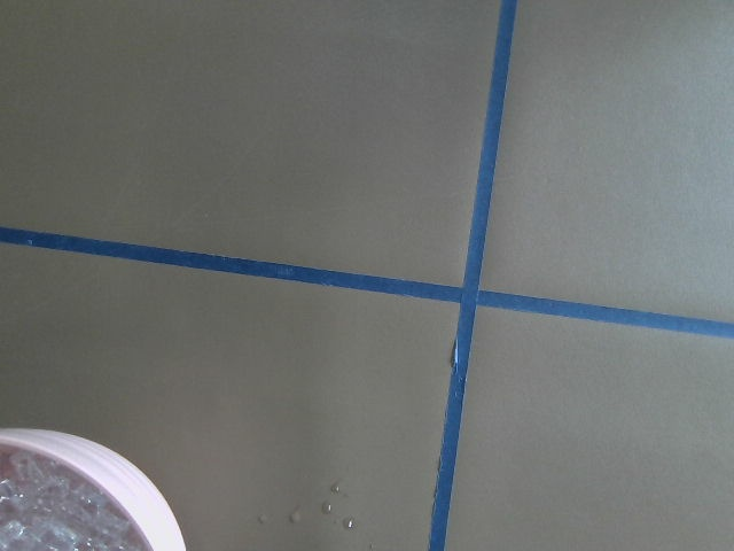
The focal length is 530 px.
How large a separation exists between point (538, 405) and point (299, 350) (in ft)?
0.523

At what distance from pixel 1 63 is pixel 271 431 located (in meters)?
0.300

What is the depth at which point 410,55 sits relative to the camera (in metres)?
0.348

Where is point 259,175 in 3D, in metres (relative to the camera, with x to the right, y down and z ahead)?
(-0.071, -0.065, 0.347)

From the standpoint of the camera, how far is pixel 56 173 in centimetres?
34.7

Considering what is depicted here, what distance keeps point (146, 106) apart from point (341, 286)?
0.174m

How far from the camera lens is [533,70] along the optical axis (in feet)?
1.141

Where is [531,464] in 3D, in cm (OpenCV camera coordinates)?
(10.6, 12.4, 34.5)

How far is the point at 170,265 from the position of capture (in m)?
0.346

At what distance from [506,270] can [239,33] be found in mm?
234

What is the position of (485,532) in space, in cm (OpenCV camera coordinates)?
(7.6, 16.8, 34.4)

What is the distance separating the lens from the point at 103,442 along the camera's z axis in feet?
1.132

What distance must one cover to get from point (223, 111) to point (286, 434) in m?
0.215

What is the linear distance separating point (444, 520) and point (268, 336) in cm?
16.5

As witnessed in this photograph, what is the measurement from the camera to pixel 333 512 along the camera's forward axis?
0.344 meters

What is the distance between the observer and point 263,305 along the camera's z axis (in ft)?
1.135

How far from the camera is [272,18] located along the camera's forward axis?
348 mm

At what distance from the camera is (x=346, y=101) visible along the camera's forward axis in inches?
13.68
